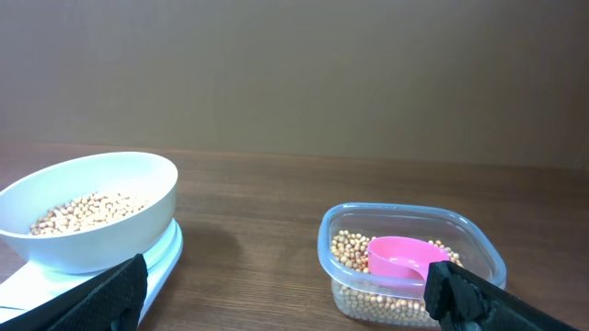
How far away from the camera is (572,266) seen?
0.355 metres

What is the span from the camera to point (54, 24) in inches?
22.45

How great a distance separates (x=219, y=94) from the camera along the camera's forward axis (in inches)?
23.57

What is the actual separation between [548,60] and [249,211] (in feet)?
1.886

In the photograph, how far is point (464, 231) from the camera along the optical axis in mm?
307

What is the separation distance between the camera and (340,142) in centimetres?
61.8

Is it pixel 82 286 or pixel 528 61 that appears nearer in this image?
pixel 82 286

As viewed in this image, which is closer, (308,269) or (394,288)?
(394,288)

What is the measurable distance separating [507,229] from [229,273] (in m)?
0.383

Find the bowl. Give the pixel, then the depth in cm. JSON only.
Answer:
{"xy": [92, 211], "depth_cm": 34.3}

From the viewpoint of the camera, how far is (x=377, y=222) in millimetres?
335

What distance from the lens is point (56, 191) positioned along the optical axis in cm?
34.3

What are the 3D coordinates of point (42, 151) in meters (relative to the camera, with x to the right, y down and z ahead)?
(-0.539, -0.030, 0.640)

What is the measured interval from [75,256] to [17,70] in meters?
0.600

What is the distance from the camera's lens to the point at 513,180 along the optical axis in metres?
0.547

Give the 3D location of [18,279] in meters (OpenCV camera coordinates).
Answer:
(-0.273, 0.116, 0.297)

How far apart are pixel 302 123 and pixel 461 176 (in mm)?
321

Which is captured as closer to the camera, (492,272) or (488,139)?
(492,272)
